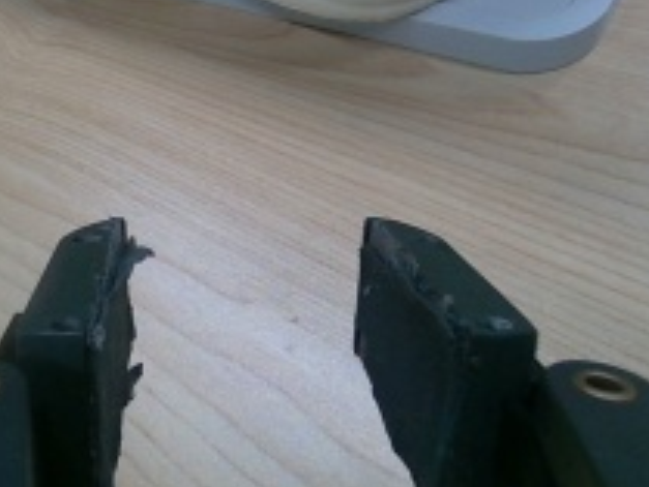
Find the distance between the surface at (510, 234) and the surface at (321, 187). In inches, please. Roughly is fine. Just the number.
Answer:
2
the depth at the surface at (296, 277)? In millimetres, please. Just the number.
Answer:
182
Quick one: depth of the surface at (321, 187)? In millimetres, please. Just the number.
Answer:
197
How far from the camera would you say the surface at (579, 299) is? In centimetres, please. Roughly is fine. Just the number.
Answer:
17
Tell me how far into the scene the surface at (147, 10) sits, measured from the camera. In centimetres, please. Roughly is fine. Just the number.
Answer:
25
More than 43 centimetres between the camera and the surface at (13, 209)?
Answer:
no
